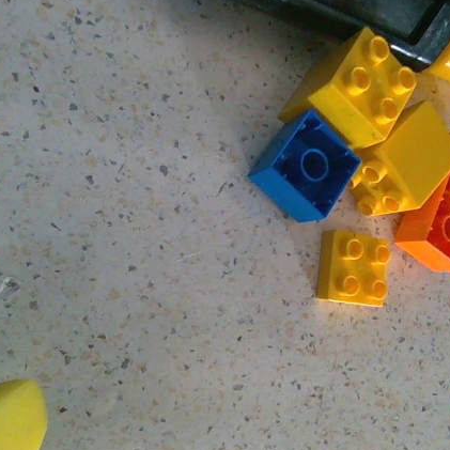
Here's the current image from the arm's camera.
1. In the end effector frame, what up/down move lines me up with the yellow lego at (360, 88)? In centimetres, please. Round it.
6 up
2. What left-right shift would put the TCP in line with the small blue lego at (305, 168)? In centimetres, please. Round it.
2 right
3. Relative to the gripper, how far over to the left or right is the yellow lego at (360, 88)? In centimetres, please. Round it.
4 right
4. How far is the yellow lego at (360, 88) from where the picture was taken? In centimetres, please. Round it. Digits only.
15
